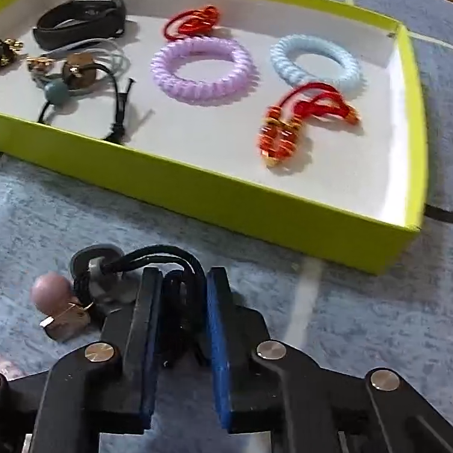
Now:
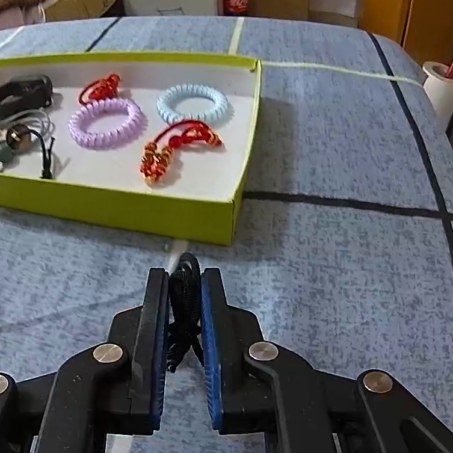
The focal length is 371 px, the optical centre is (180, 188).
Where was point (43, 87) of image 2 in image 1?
[115, 11]
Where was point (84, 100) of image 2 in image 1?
[171, 34]
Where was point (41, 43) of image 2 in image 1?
out of view
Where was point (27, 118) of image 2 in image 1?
[92, 49]
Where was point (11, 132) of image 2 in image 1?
[69, 65]
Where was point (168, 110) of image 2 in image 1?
[290, 65]
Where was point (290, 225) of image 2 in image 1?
[445, 255]
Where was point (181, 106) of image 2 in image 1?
[302, 63]
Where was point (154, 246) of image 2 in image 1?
[278, 265]
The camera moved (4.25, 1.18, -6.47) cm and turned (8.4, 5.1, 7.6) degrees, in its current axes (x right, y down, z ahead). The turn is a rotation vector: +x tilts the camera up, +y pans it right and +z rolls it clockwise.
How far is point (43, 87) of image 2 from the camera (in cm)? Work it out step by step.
In image 1: (115, 11)
Lens distortion: too large to triangulate
Depth by eye ≈ 28.5 cm
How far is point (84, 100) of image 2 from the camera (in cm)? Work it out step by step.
In image 1: (171, 34)
Lens distortion: too large to triangulate
Depth by eye ≈ 29.1 cm
